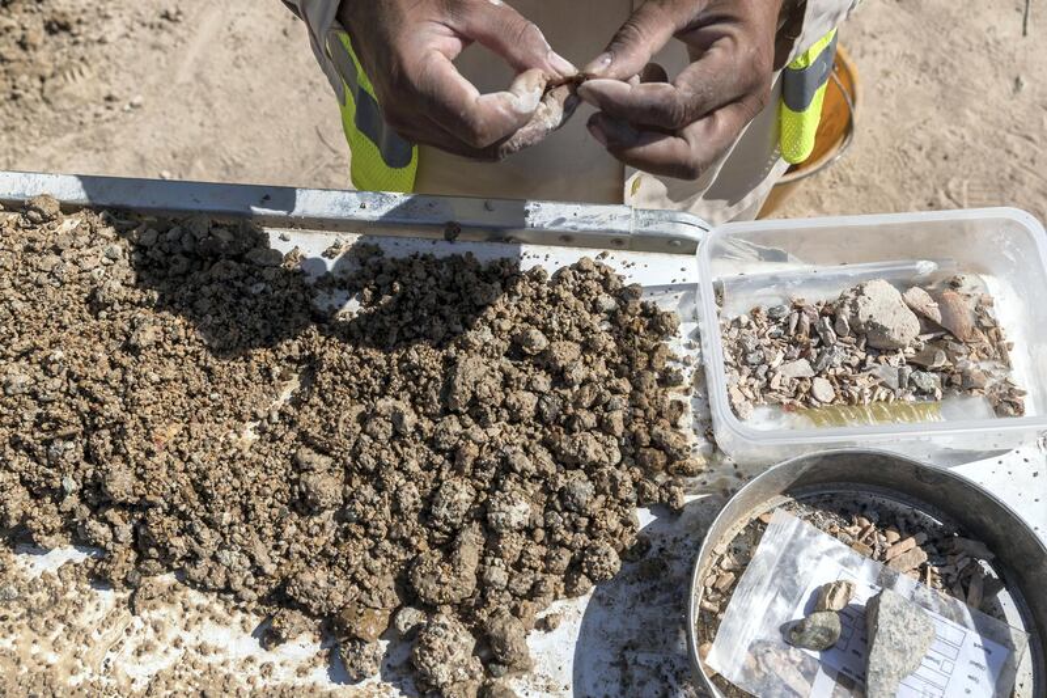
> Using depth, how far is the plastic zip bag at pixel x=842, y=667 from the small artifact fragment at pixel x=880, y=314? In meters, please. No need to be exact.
0.19 m.
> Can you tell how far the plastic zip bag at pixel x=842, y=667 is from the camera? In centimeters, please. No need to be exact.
57 cm.
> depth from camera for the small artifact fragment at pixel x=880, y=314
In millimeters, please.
623 mm.
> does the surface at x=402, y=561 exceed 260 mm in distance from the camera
Yes.
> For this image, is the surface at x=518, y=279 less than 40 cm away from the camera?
No.
